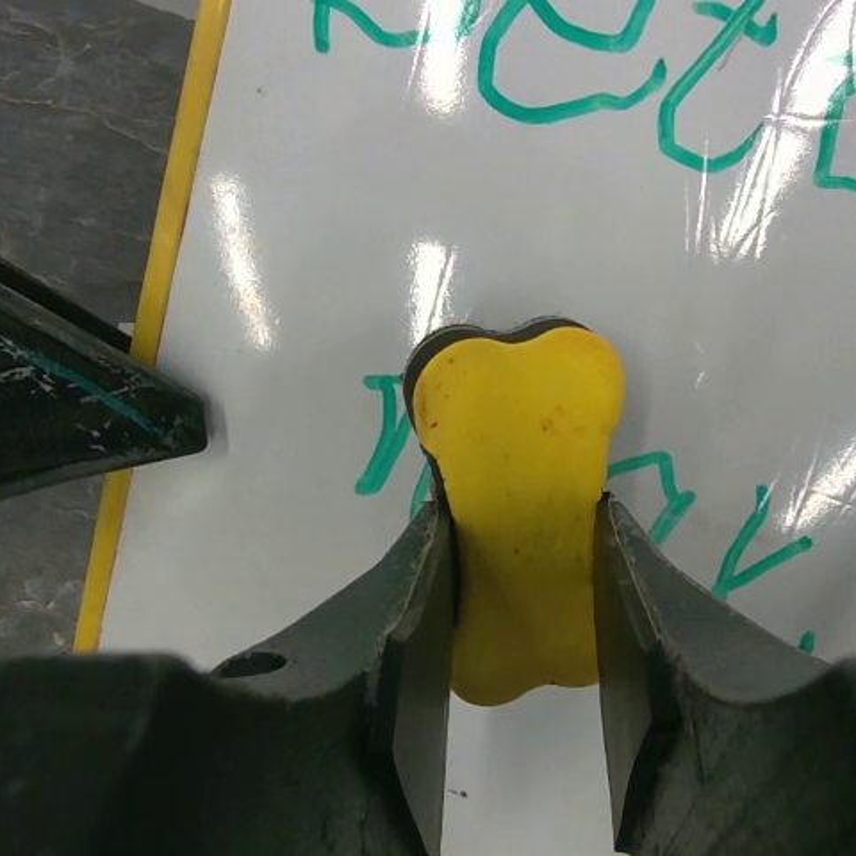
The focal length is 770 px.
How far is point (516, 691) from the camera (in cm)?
14.2
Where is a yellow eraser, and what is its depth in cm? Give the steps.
Pixel: (516, 400)
Endpoints: (508, 335), (562, 685)
Size in the image = sqrt((562 - 508)^2 + (685 - 335)^2) = 354 px
True size ≈ 6.6 cm
Distance from the camera = focal length * true size / size in the image = 770 * 6.6 / 354 = 14.4 cm
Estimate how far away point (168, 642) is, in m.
0.20
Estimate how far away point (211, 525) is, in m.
0.19
